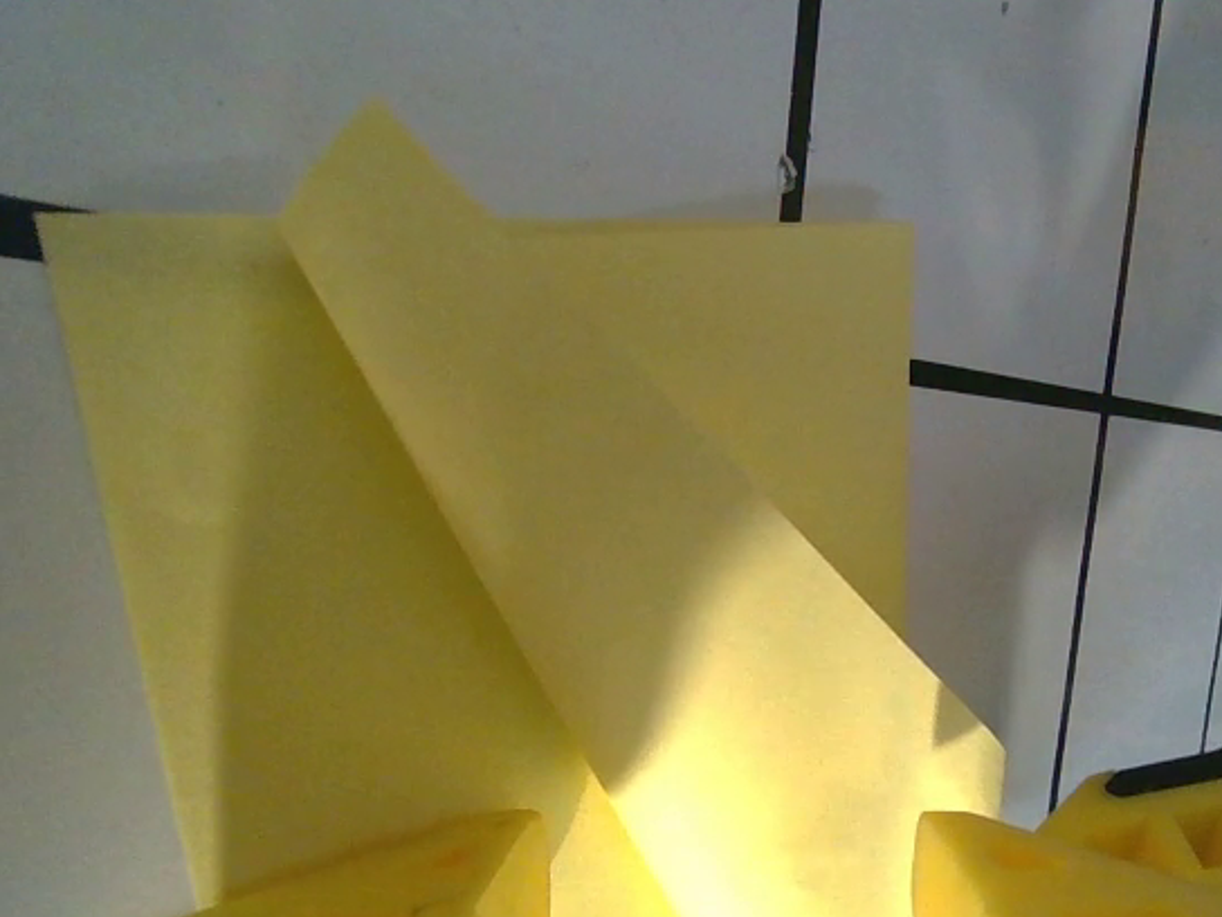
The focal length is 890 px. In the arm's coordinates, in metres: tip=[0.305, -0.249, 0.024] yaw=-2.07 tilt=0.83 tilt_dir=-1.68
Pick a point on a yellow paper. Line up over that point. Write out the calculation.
Yellow paper: pixel (344, 697)
Where the gripper would land: (675, 826)
Offset right in the picture ≈ -0.032 m
Offset up in the picture ≈ 0.021 m
Picture right, in the arm's axes = (cos(yaw), sin(yaw)) = (cos(-2.07), sin(-2.07)) = (-0.479, -0.878)
Picture up, in the arm's axes = (-sin(yaw), cos(yaw)) = (0.878, -0.479)
Move = offset right · picture right + offset up · picture up = -0.032 · (-0.479, -0.878) + 0.021 · (0.878, -0.479) = (0.034, 0.018) m
Goal = tip + move = (0.305, -0.249) + (0.034, 0.018) = (0.339, -0.231) m
Distance to move = √(0.034² + 0.018²) = 0.038 m
Lined up already (within 0.02 m)? 0.038 ≥ 0.02, so no
